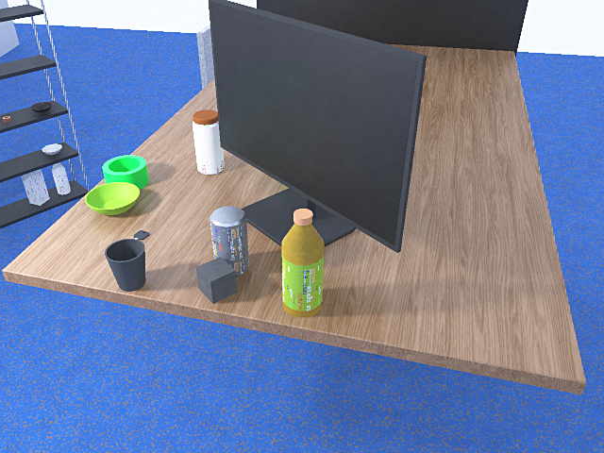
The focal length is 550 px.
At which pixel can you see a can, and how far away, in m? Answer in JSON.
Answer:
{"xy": [230, 237], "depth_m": 0.974}

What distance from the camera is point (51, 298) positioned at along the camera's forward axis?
88.87 inches

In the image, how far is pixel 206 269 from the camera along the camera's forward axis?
0.97 metres

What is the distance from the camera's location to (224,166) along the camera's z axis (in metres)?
1.38

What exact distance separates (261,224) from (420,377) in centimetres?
107.1

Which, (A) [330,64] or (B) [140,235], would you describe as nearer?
(A) [330,64]

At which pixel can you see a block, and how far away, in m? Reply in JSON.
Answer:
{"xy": [216, 279], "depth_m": 0.946}

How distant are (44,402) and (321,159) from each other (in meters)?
1.41

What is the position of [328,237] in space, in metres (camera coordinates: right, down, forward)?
(0.055, 0.022, 1.123)

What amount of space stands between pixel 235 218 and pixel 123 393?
1.18 metres

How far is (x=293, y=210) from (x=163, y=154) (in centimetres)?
46.6

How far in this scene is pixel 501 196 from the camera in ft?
4.19

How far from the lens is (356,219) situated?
1021mm

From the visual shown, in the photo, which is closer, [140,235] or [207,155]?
[140,235]

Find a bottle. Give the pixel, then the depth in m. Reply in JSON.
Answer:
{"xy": [302, 267], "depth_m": 0.881}

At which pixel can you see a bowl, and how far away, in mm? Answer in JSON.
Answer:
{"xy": [112, 197], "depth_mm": 1253}

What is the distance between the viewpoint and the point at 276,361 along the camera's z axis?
199.2 cm

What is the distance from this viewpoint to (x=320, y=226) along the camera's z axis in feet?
3.79

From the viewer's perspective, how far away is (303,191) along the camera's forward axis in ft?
3.67

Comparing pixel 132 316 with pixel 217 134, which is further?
pixel 132 316

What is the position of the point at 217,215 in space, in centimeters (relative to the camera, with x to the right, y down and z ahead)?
(-15.3, -2.0, 98.3)
